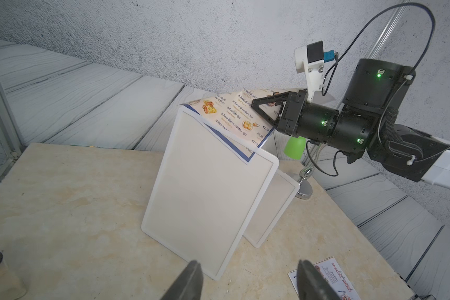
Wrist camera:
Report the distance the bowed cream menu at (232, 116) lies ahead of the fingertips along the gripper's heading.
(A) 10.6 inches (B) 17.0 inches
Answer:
A
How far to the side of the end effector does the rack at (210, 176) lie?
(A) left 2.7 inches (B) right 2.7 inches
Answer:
A
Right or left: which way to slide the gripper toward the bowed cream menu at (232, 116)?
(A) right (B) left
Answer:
B
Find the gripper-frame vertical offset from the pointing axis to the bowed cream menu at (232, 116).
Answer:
Up 0.7 inches.
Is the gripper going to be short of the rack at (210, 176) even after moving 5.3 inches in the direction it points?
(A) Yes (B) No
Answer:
A
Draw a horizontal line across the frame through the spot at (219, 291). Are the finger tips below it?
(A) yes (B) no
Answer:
B
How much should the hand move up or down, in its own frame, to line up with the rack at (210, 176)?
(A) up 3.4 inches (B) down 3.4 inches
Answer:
B
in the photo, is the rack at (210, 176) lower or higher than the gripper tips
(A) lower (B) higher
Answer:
B
